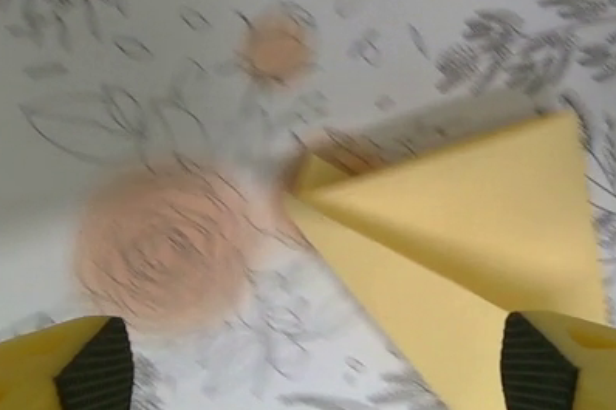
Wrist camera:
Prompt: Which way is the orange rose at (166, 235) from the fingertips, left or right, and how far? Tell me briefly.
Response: Should be 34 mm to the left.

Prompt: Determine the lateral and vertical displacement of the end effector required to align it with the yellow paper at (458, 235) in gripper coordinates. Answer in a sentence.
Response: Shift 37 mm to the right and 22 mm down.

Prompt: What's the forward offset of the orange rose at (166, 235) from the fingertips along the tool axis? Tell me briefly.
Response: Roughly 45 mm ahead of the tips.

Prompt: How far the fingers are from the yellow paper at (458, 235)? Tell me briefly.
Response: Approximately 71 mm.

